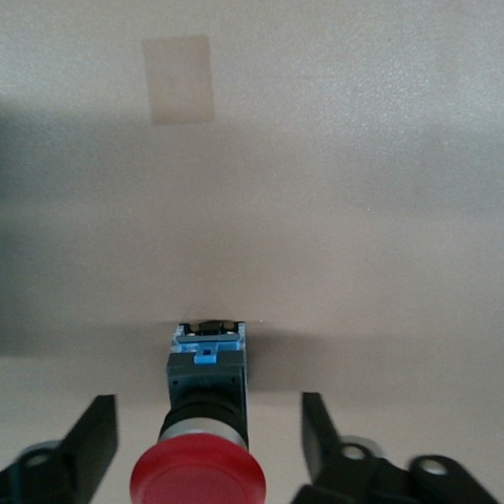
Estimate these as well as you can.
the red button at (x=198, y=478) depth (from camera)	0.108 metres.
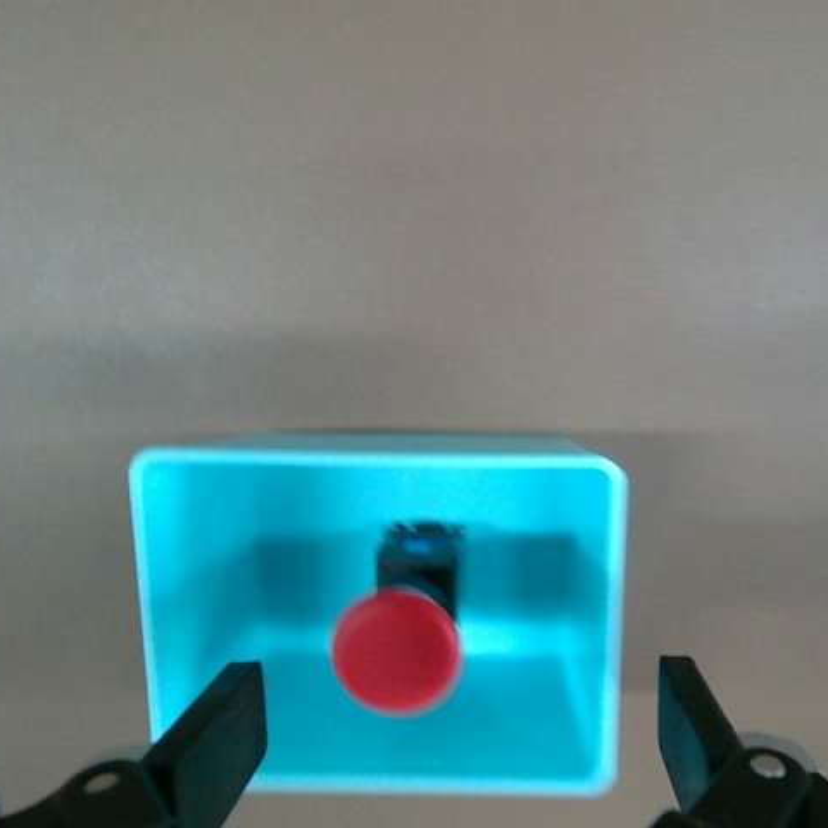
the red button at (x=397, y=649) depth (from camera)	0.191 metres.
